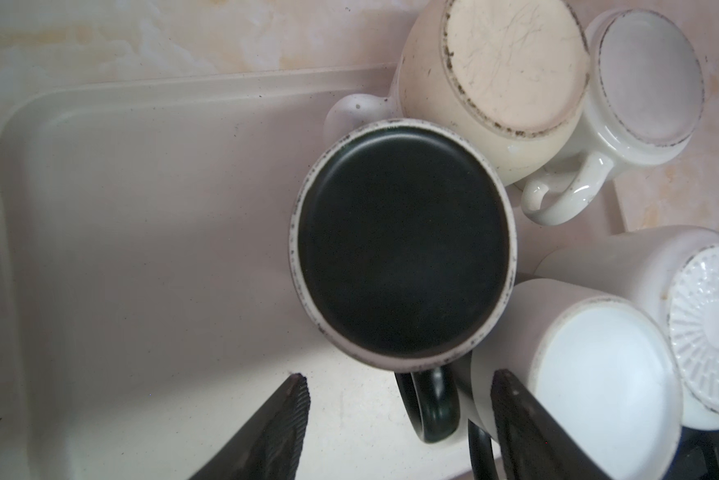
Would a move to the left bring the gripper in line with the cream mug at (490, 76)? No
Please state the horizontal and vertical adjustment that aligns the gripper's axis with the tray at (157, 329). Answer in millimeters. 134 millimeters left; 26 millimeters down
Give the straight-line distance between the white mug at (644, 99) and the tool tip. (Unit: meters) Roughly 0.177 meters
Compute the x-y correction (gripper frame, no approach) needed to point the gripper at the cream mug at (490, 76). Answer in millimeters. 38 millimeters right; 91 millimeters up
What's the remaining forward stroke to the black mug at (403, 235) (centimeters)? Roughly 2.3 centimeters
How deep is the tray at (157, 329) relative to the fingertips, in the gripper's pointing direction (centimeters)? Roughly 5.6 centimeters
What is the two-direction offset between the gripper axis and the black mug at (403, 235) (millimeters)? 3 millimeters right; 45 millimeters up
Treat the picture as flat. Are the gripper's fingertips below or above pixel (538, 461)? Above
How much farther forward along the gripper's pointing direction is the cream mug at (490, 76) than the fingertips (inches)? Roughly 2.4 inches
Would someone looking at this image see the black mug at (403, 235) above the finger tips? Yes
